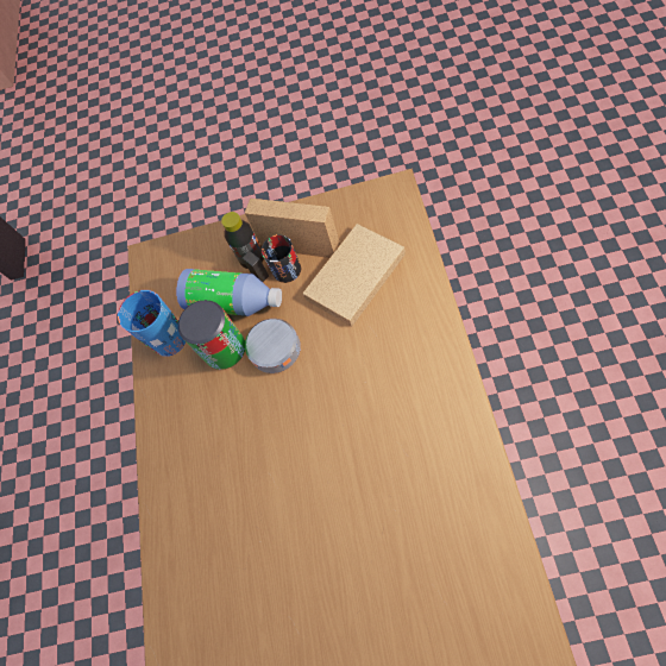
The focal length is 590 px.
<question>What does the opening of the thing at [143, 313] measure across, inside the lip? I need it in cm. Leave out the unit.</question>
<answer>6.8</answer>
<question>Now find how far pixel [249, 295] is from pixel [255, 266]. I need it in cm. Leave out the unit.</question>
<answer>5.9</answer>
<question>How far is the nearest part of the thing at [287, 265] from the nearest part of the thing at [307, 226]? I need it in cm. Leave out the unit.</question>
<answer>0.9</answer>
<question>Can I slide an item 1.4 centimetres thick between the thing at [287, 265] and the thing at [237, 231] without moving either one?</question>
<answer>yes</answer>
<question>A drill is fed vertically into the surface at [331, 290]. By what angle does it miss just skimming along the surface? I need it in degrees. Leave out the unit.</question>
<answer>90</answer>
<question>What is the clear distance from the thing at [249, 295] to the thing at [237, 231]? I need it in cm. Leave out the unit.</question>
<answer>3.3</answer>
